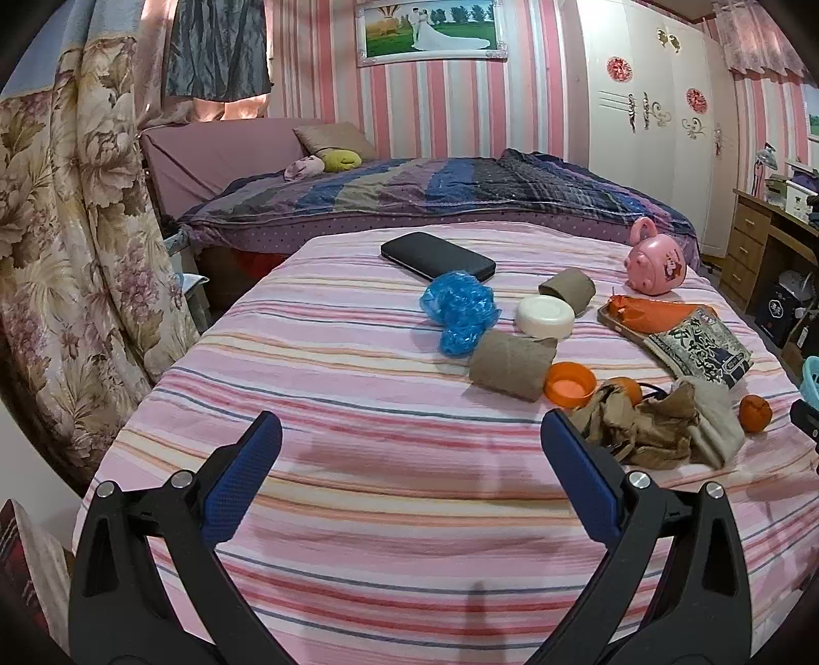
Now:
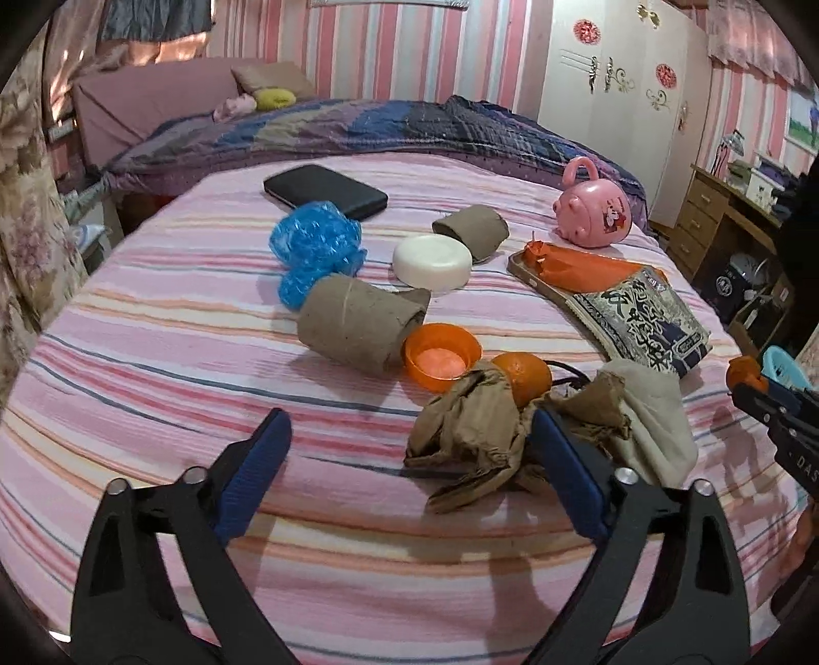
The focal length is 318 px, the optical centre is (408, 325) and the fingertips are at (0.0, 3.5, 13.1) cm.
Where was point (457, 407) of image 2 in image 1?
[598, 409]
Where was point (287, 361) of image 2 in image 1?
[460, 394]
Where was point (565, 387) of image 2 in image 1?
[651, 399]
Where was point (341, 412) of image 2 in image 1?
[510, 425]
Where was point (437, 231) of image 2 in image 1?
[543, 293]
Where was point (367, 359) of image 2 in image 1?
[526, 388]
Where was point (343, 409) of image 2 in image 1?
[511, 423]
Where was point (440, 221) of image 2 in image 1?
[545, 284]
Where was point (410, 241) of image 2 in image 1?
[526, 302]
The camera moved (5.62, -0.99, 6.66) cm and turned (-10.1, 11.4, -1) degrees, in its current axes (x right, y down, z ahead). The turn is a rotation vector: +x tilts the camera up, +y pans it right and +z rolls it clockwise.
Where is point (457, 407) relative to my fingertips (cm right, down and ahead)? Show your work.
Same point in image 1: (598, 409)
Lens distortion: too large to triangulate
Depth: about 10.8 cm
Right of the camera = (x - centre x) * depth / focal length = (457 - 408) * 10.8 / 318 = 1.7 cm
Down from the camera = (y - centre y) * depth / focal length = (407 - 325) * 10.8 / 318 = 2.8 cm
Offset = (right, down, depth) - fingertips = (1.7, 2.8, 10.8) - (0.0, 3.5, 13.1) = (1.7, -0.7, -2.3) cm
Between the fingers? maybe
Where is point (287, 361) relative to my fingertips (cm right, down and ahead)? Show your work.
Same point in image 1: (460, 394)
Lens distortion: too large to triangulate
Depth: about 16.2 cm
Right of the camera: about -6.6 cm
Down from the camera: about 2.0 cm
Offset = (right, down, depth) - fingertips = (-6.6, 2.0, 16.2) - (0.0, 3.5, 13.1) = (-6.6, -1.5, 3.1) cm
Between the fingers? no
